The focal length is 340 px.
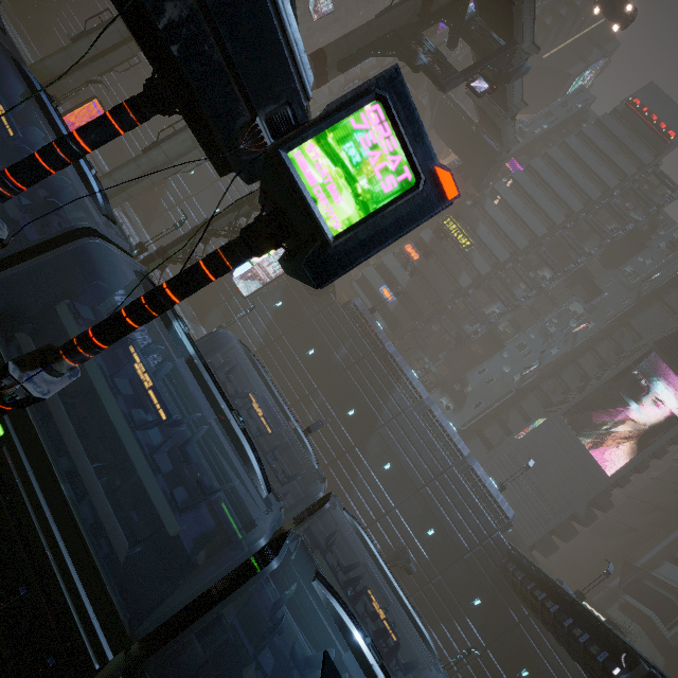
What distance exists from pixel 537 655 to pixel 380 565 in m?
24.3

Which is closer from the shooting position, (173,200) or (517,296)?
(173,200)

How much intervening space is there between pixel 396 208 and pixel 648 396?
6682 centimetres

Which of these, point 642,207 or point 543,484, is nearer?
point 543,484

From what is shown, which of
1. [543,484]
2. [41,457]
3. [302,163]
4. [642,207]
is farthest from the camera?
[642,207]

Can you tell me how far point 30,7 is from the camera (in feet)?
133

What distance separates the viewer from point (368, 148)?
8.89 ft

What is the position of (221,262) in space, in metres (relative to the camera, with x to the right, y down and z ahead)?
(-1.28, -0.84, 3.70)

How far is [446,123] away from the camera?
44.1 metres

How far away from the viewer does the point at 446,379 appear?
156 ft

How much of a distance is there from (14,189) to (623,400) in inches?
2963

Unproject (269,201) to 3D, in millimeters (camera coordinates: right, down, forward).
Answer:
(-807, -1596, 3943)

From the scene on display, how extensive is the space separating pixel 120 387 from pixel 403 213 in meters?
7.36

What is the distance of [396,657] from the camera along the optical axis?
13.1 metres

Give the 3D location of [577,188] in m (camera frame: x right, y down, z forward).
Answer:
(31.38, -19.83, 44.53)

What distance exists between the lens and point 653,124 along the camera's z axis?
44812 millimetres

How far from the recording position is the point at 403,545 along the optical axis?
91.1 ft

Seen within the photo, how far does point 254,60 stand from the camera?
163 inches

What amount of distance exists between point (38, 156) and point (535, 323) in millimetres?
49382

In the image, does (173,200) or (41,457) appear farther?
(173,200)

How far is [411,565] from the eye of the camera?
79.8ft

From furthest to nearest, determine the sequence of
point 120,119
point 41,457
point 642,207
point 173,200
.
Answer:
point 642,207 > point 173,200 > point 41,457 > point 120,119

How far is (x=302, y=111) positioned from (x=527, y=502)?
4540 centimetres
